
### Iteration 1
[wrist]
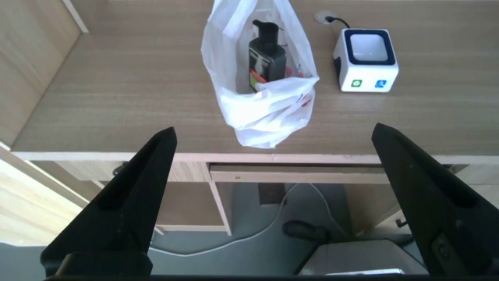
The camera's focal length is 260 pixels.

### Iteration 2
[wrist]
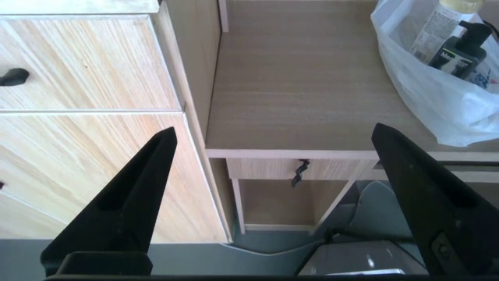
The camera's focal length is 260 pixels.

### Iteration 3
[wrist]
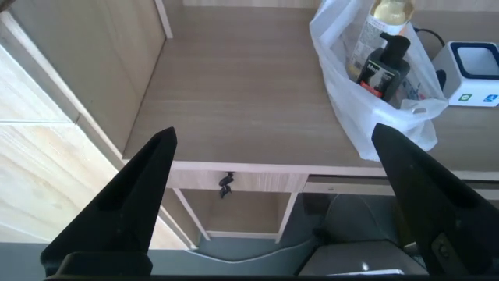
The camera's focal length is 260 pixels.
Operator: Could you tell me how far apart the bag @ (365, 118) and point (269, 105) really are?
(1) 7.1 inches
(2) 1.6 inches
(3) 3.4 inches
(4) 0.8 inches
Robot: (1)
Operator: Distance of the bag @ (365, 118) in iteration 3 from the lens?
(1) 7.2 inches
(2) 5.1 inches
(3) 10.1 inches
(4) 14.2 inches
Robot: (4)
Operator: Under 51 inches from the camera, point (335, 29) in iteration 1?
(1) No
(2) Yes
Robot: (2)
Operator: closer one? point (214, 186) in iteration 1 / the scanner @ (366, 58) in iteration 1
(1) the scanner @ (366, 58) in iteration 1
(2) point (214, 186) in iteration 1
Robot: (1)
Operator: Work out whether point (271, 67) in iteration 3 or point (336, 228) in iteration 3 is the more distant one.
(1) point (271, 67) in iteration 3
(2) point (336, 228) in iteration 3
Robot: (2)
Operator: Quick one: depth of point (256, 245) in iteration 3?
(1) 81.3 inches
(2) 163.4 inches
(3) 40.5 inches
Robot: (3)
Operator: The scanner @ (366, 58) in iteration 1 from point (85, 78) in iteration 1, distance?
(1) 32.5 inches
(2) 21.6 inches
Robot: (2)
